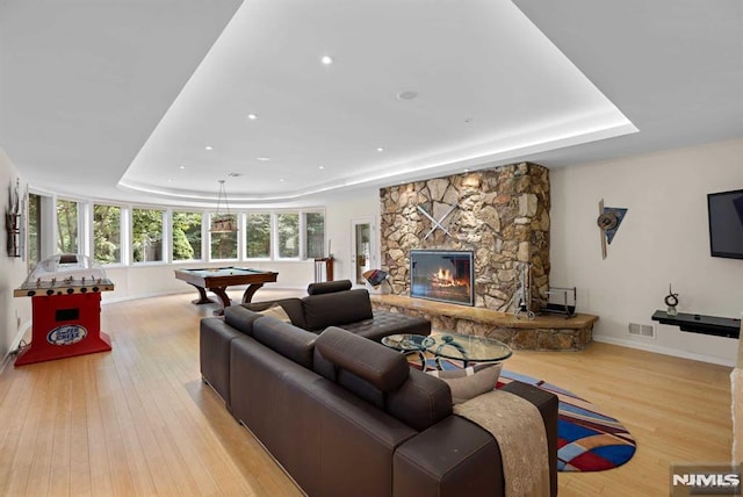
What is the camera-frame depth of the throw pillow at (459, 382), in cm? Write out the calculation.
Opposite edges: (428, 374), (501, 364)
Real span across the line of sight ≈ 36.7 cm
Apparent span = √((501 - 428)² + (374 - 364)²) = 74 px
Focal length ≈ 360 px
Depth = focal length · real span / apparent span = 360 · 36.7 / 74 = 178.5 cm
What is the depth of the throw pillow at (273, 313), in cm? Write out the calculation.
Opposite edges: (260, 311), (291, 322)
Real span across the line of sight ≈ 33.4 cm
Apparent span = √((291 - 260)² + (322 - 311)²) = 33 px
Depth = focal length · real span / apparent span = 360 · 33.4 / 33 = 364.4 cm
